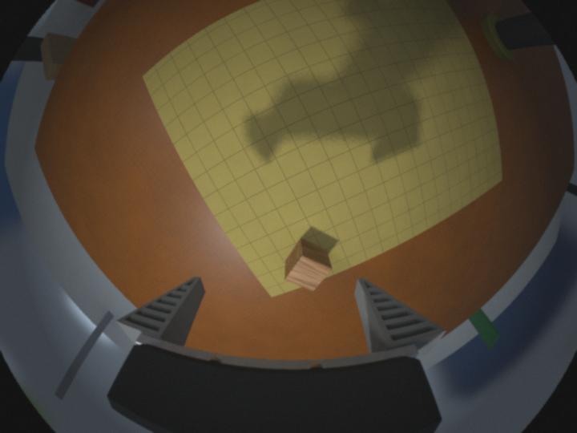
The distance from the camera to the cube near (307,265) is 0.202 m.
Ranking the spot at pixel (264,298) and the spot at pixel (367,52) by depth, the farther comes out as the spot at pixel (264,298).
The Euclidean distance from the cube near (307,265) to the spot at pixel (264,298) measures 0.115 m.
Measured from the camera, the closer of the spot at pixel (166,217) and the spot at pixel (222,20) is the spot at pixel (222,20).
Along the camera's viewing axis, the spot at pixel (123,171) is 0.199 m out.
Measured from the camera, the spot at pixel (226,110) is 0.177 m away.
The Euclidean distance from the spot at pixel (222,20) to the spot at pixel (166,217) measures 0.253 m.
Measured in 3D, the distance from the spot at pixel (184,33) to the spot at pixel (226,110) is 0.125 m.
